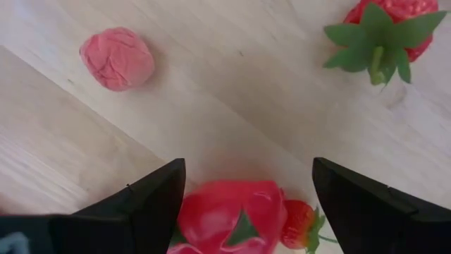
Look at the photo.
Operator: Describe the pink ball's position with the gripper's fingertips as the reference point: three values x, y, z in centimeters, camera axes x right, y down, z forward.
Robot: (-5.6, -4.8, -1.4)
